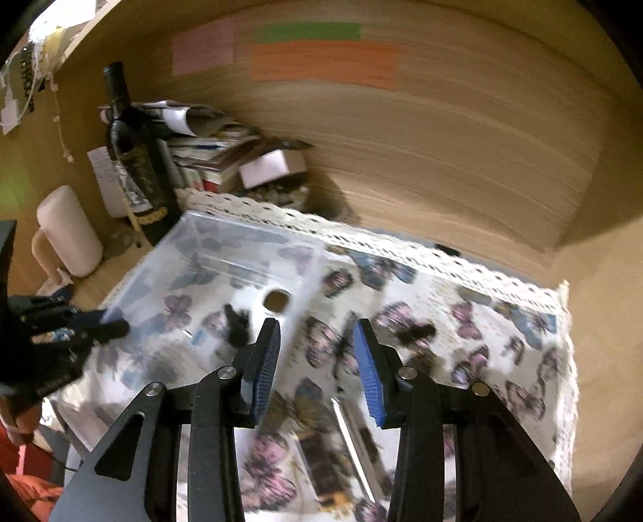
Looking through the camera, the spot at column 344, row 132 is about 31.0 centimetres away.
The spot at column 384, row 442 is at a depth of 17.1 centimetres.
In this photo, of the spot at column 442, row 412 and the spot at column 340, row 378, the one closer to the camera is the spot at column 442, row 412.
